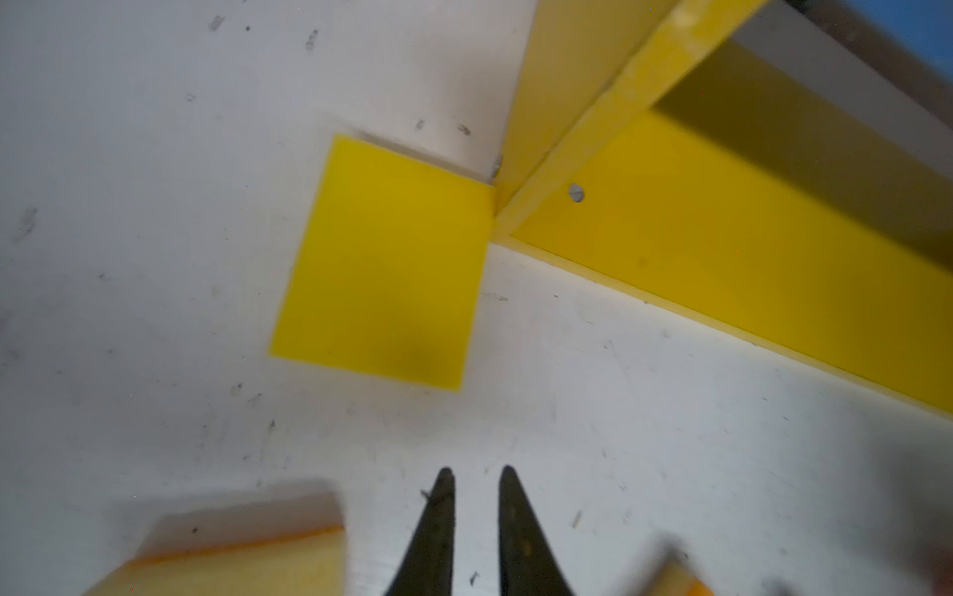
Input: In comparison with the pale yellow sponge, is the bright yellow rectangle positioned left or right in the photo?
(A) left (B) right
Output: B
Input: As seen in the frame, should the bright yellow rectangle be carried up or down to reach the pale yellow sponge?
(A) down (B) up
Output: A
